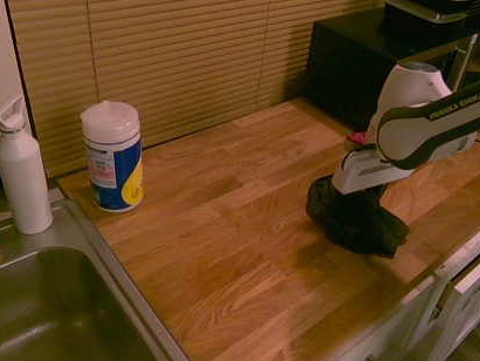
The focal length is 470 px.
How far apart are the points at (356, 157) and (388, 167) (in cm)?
9.1
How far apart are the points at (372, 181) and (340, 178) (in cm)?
7.4
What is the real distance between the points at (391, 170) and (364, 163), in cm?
9.2
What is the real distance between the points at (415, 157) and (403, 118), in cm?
6.1
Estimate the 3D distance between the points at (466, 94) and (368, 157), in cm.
25.8
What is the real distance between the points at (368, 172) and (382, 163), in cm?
3.2
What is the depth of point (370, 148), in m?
0.862
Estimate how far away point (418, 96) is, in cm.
78.9
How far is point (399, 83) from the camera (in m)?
0.795
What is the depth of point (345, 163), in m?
0.854
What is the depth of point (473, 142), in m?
0.764
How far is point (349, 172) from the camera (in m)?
0.856
